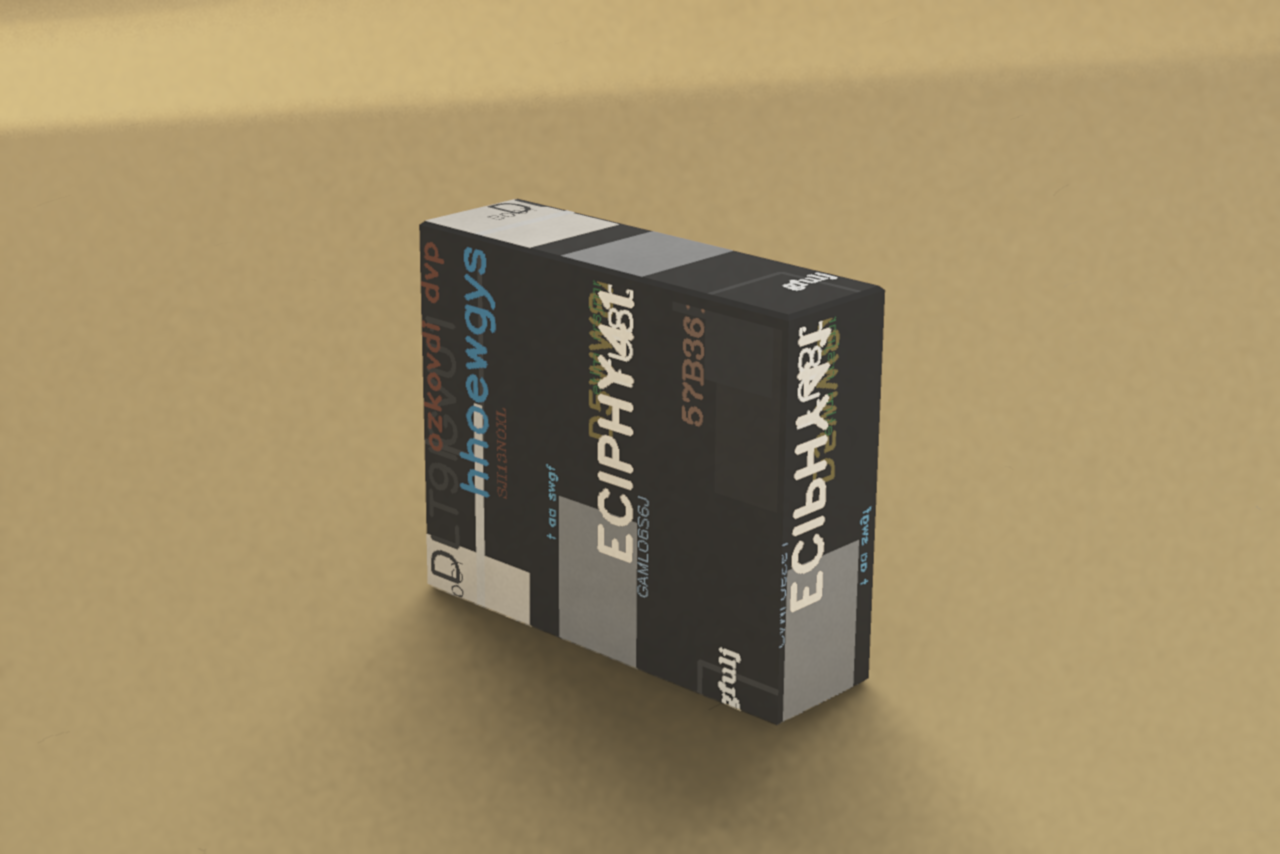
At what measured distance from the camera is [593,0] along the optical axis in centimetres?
117.0

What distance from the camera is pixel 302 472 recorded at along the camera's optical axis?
54.2 centimetres

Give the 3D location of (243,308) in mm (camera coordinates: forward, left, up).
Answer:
(665, 110, 33)

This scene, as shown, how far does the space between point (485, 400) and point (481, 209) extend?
0.04 metres

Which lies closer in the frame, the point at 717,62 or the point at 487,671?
the point at 487,671

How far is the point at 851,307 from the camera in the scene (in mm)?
409

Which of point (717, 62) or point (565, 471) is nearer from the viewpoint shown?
point (565, 471)

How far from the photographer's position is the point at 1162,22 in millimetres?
1121

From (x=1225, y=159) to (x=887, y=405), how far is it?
312 millimetres

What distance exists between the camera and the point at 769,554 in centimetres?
41.3

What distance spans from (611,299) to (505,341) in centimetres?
3.0

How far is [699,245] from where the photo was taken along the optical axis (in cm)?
44.0

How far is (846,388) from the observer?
41.4 centimetres

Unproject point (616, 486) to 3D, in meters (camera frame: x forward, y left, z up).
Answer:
(0.435, 0.004, -0.011)

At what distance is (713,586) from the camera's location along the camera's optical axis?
424mm

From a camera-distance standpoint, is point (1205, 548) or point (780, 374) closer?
point (780, 374)

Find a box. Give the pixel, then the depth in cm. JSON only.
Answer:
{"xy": [654, 449], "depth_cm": 42.6}

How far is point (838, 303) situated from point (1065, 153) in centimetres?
47.2
